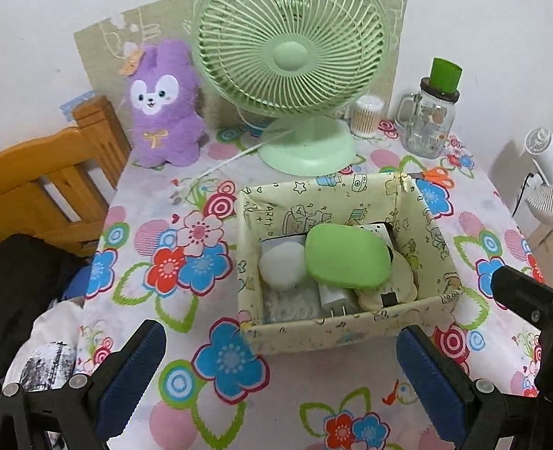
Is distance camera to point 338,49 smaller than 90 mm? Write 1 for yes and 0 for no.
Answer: 0
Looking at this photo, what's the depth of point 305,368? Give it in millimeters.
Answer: 259 mm
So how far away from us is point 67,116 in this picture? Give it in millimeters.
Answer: 429 mm
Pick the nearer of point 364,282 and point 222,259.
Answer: Point 364,282
